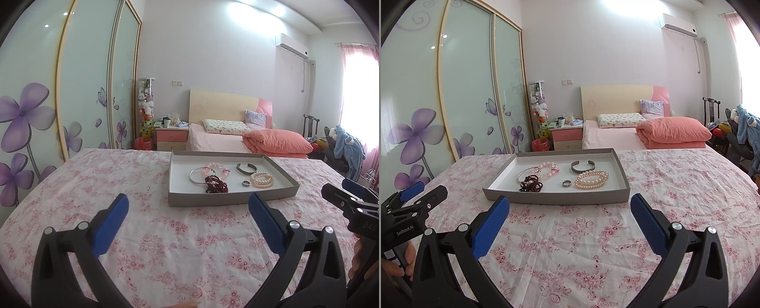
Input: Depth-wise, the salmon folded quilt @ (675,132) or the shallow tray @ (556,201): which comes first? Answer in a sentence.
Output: That would be the shallow tray.
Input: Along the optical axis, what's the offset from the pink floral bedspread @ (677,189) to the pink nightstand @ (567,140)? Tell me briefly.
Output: Roughly 184.4 centimetres.
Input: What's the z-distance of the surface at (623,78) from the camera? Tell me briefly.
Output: About 197.4 centimetres from the camera.
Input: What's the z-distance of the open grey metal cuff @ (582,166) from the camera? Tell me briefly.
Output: About 41.5 centimetres.
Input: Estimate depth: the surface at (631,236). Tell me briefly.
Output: 19.1 centimetres, roughly.
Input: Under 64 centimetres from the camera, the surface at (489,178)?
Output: yes
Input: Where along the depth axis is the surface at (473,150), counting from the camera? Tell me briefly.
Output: 109.7 centimetres.
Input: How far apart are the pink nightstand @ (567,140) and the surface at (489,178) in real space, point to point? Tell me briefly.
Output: ~173.8 centimetres
